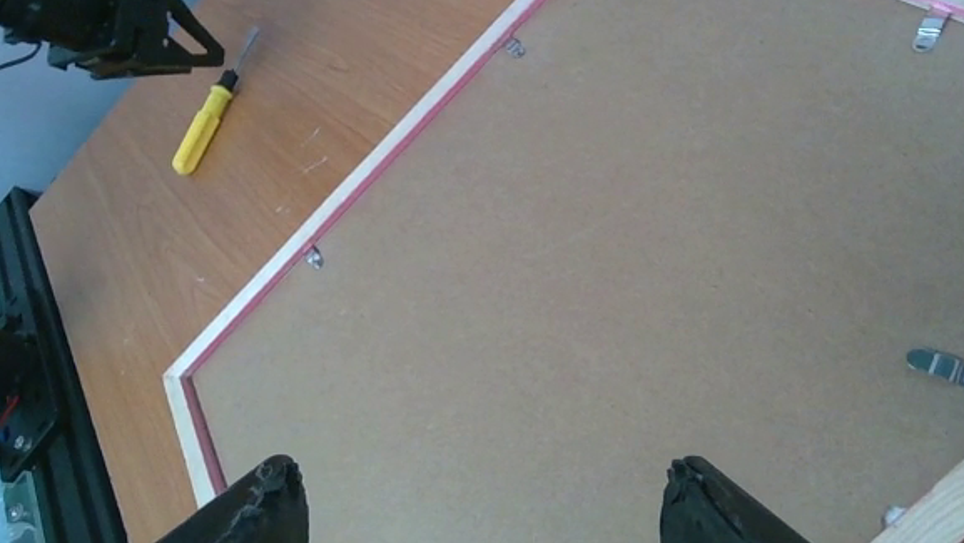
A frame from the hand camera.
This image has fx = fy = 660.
**Is the gripper going to be short of the metal clip at (933, 24) even after moving 3.7 inches in the direction it points? Answer in JSON.**
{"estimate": true}

**In this picture, the metal clip at (933, 24) is left of the gripper or right? Answer in JSON.**
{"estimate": "right"}

**How far does the hand need to go straight ahead to be even with the brown backing board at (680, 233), in inches? Answer in JSON.**
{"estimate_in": 7.8}

